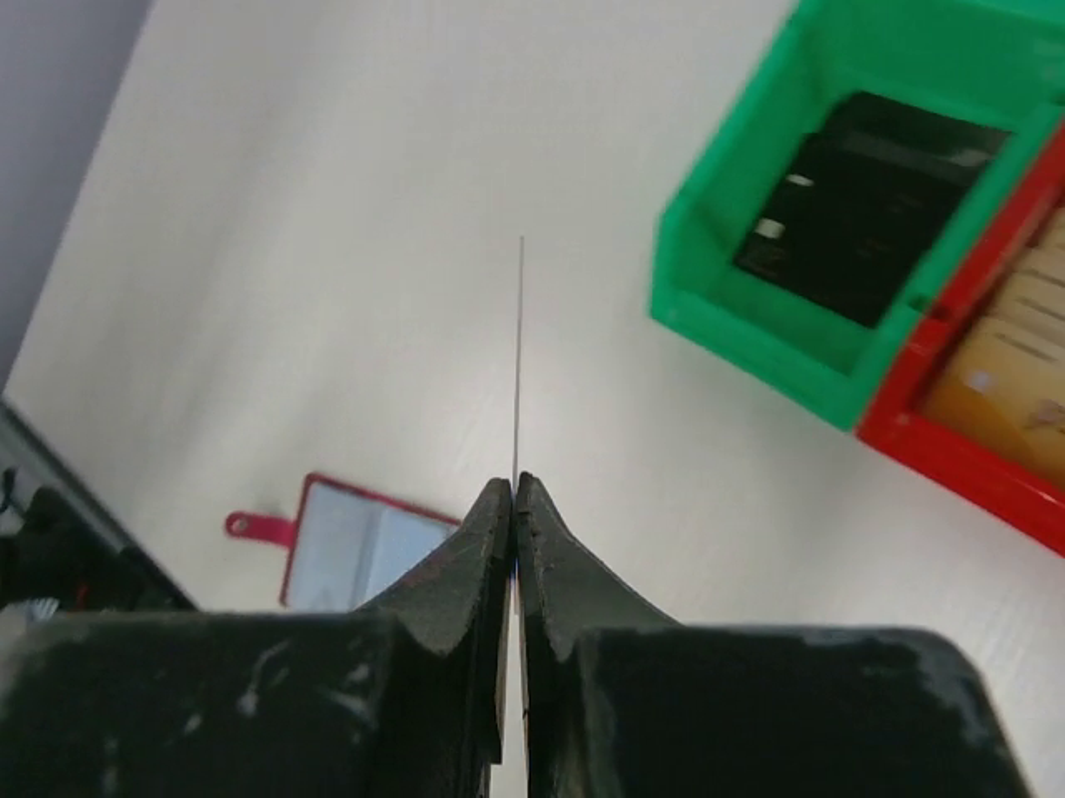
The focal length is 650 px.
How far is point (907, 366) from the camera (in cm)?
26.1
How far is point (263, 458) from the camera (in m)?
0.528
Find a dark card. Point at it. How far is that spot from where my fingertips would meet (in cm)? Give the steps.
Where the fingertips would meet: pixel (516, 493), depth ≈ 14.9 cm
Dark card: pixel (857, 200), depth ≈ 33.6 cm
Ahead = object depth − fingertip depth = 33.6 − 14.9 = 18.7 cm
Right of the fingertips ≈ 17.3 cm
Down from the fingertips ≈ -12.6 cm
Total distance = √(ahead² + right² + down²) = √(18.7² + 17.3² + (-12.6)²) = 28.4 cm
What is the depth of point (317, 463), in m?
0.499
